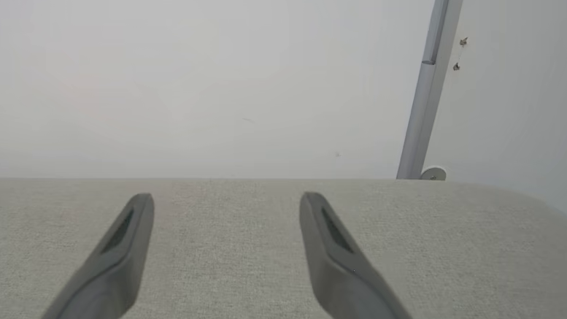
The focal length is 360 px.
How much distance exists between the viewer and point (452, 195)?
436 millimetres

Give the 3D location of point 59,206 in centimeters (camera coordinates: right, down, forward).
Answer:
(-24.4, 5.3, 36.1)

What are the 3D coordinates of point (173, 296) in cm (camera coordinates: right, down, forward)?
(-8.4, 10.5, 27.0)

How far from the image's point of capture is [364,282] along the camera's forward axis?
0.259ft

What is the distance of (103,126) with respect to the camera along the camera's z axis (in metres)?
0.54

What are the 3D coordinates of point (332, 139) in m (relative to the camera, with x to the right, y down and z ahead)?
(0.075, -0.033, 0.593)

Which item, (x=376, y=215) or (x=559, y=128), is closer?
(x=376, y=215)

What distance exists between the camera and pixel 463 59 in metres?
0.60

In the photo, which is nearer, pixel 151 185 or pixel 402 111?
pixel 151 185

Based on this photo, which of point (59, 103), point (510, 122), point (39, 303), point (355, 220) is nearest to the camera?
point (39, 303)

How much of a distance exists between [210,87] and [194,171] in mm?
148

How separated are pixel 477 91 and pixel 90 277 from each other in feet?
2.18

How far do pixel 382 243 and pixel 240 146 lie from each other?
0.30 meters

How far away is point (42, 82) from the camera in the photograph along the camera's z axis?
48.9 cm

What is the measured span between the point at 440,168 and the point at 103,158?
58.0cm

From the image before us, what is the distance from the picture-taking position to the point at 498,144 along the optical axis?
675 mm

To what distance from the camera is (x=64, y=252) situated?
29.9 centimetres

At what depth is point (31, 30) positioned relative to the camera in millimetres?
453

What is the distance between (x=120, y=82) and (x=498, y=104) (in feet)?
1.98

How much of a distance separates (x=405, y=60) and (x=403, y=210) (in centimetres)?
25.3

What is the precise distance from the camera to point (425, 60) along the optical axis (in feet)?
1.87

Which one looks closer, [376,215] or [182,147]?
[376,215]

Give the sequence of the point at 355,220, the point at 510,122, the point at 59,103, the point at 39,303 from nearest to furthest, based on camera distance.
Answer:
the point at 39,303 → the point at 355,220 → the point at 59,103 → the point at 510,122
